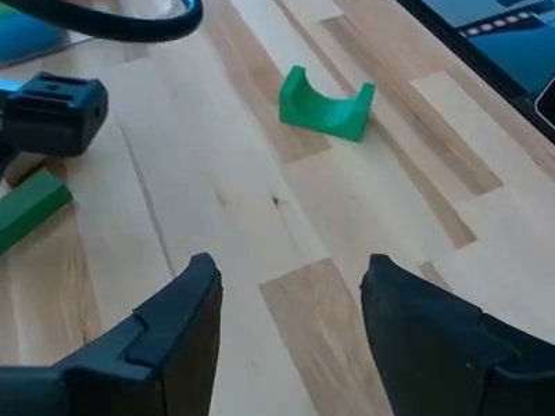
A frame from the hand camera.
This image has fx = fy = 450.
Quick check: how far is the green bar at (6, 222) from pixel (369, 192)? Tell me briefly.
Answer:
Somewhere around 22.4 cm.
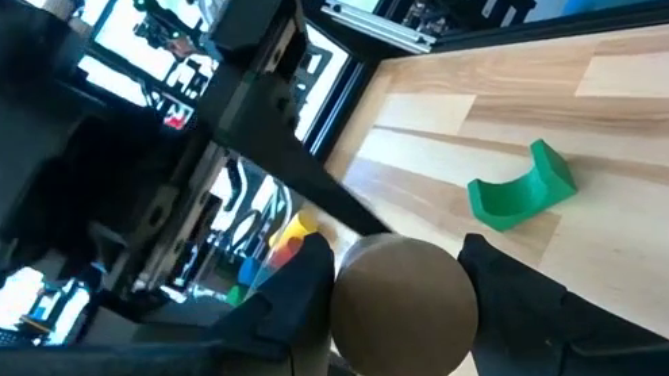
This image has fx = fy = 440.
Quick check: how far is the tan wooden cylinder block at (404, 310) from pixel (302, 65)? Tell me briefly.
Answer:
Somewhere around 13.5 cm.
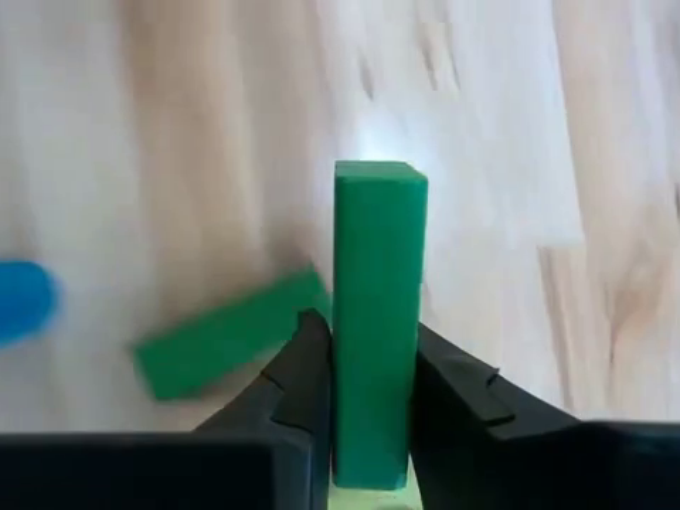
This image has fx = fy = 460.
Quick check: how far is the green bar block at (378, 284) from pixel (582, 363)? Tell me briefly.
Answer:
Somewhere around 15.9 cm.
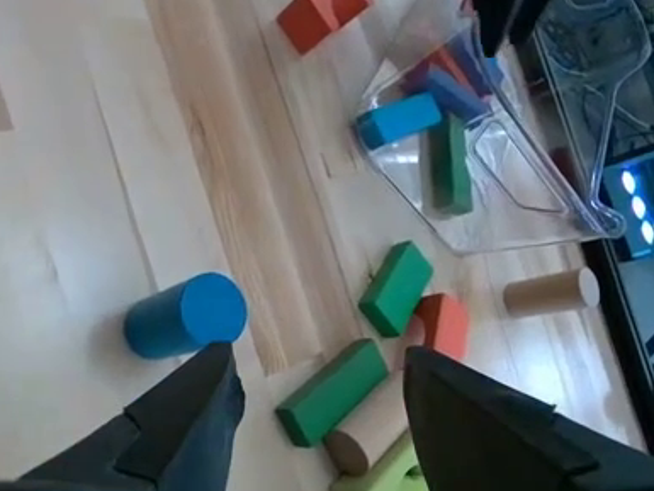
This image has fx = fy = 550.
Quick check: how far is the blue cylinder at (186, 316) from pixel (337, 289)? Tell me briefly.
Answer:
Somewhere around 14.9 cm.
